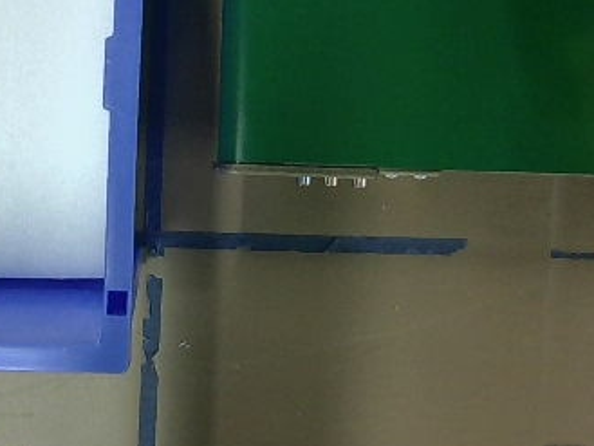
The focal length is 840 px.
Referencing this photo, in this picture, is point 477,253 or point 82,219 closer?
point 82,219

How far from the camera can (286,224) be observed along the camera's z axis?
49.0 cm

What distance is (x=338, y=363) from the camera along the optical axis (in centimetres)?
50.4

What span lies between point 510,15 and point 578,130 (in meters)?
0.068

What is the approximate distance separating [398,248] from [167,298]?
0.455ft

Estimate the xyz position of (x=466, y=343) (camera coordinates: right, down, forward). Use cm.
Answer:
(9.9, 7.1, 51.3)

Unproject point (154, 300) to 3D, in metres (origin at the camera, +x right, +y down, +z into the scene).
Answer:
(-0.083, 0.045, 0.485)

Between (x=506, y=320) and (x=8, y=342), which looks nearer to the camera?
(x=8, y=342)

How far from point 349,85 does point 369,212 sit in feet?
0.331

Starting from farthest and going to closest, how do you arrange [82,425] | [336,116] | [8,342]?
[82,425], [336,116], [8,342]

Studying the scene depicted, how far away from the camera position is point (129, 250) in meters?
0.345

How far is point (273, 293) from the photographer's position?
494 mm

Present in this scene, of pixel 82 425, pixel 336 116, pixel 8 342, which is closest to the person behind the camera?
pixel 8 342

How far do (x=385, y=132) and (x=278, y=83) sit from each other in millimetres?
59

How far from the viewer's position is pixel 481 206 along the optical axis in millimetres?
505

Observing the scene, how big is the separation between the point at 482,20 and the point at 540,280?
17.0cm

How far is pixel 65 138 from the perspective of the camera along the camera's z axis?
0.436 meters

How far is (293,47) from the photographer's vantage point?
16.25 inches

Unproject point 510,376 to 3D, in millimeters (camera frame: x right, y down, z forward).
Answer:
(125, 91, 519)

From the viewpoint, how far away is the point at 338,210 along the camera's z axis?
49.4 centimetres

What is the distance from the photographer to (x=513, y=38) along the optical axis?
1.406 feet

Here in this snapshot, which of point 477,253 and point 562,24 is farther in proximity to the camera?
point 477,253

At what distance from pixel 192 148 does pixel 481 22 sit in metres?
0.171
